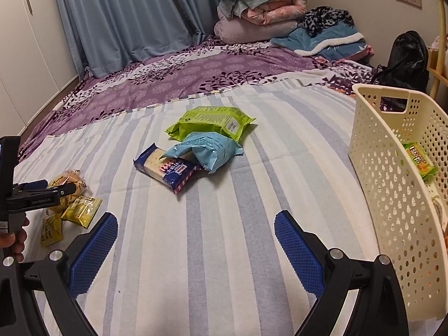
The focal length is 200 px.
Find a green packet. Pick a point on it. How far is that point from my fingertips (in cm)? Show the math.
Where the fingertips would meet: at (197, 211), depth: about 12.9 cm
Green packet: at (229, 121), depth: about 31.2 cm
Forward = object depth - fingertip depth = 31.2 - 12.9 = 18.3 cm
Right of the fingertips: about 5.3 cm
Down from the fingertips: about -9.4 cm
Distance = sqrt(forward^2 + right^2 + down^2) = sqrt(18.3^2 + 5.3^2 + (-9.4)^2) = 21.2 cm
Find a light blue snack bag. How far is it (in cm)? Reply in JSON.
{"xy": [213, 149], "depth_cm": 24.8}
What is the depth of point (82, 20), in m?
1.058
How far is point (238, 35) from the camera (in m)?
1.095
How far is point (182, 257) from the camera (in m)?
0.195
